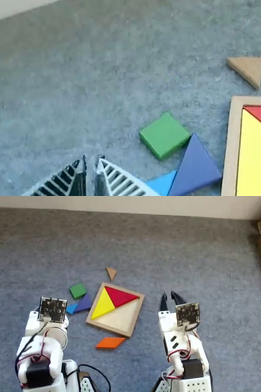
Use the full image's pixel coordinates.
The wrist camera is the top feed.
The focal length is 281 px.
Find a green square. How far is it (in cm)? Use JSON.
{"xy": [164, 134], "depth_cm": 25.3}
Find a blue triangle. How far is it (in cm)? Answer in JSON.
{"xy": [195, 166], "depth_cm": 23.1}
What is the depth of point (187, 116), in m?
0.262
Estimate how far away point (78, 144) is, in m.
0.284
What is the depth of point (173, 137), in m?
0.249
